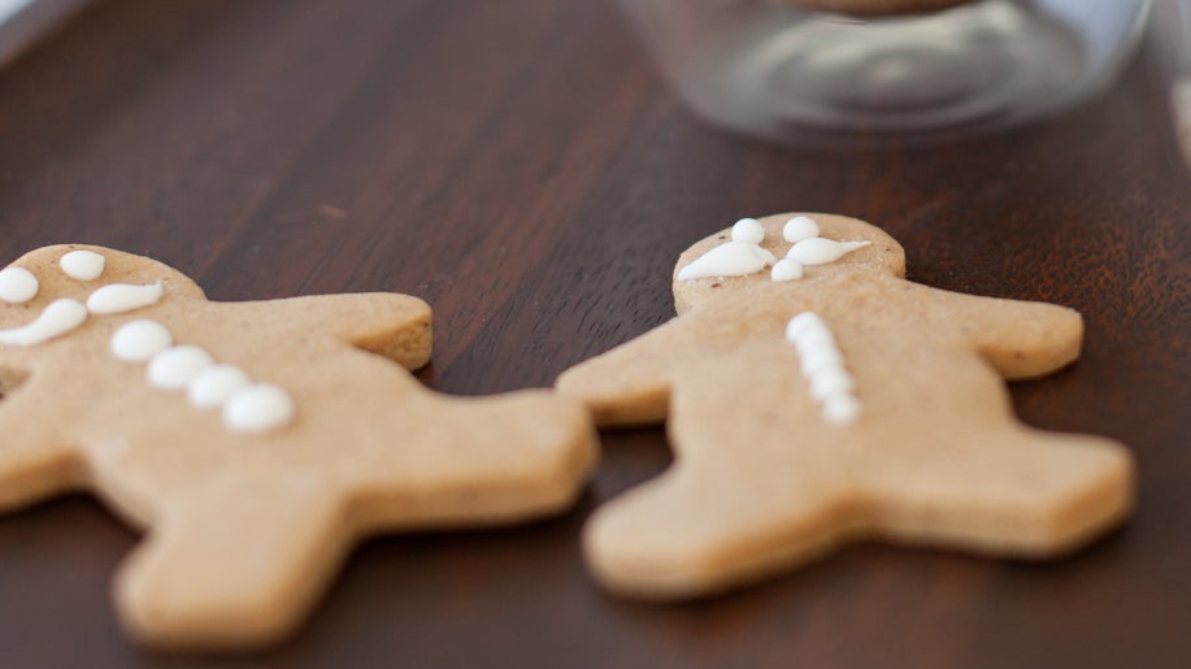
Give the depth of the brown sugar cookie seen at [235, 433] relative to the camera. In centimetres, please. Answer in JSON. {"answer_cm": 30.1}
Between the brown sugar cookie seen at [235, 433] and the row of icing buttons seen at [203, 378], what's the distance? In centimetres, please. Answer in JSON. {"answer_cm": 1.2}
